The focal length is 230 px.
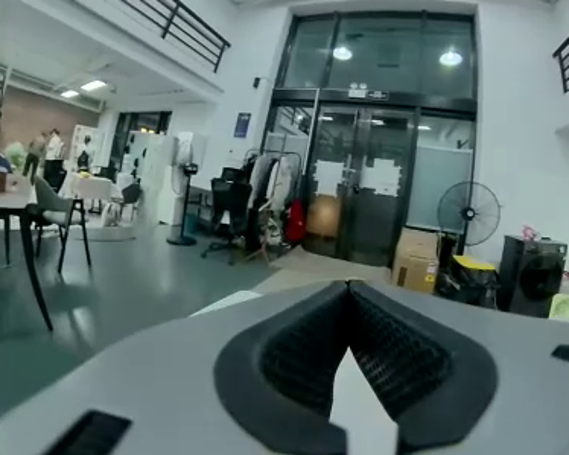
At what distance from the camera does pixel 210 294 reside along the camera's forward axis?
255.6 centimetres

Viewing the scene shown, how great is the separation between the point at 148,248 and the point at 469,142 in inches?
207.06

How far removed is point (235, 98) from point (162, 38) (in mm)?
1844

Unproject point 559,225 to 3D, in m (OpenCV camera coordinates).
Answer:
(4.040, 0.296, 2.026)

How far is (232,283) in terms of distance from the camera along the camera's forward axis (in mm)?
2856

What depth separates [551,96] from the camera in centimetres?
168.1

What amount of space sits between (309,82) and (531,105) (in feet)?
13.595

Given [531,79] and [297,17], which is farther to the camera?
[297,17]

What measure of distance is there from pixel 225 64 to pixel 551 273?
6.915 m

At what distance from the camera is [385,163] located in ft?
11.425

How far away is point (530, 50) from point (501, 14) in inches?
36.18

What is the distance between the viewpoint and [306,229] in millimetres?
4327

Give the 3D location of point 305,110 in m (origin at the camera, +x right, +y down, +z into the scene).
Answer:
(0.321, -2.247, 4.104)

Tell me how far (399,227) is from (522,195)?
6.729 feet

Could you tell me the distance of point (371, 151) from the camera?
3566 millimetres

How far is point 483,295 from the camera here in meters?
2.156

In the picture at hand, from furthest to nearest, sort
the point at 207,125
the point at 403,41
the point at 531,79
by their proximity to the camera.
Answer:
the point at 207,125 → the point at 403,41 → the point at 531,79

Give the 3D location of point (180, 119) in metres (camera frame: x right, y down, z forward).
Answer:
(-2.678, -2.481, 5.295)

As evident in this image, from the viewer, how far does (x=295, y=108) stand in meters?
4.201

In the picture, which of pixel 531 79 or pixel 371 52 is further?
pixel 371 52

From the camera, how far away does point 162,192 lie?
4870 millimetres

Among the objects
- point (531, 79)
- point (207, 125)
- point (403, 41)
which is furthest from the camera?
point (207, 125)

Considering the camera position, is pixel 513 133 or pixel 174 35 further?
pixel 174 35
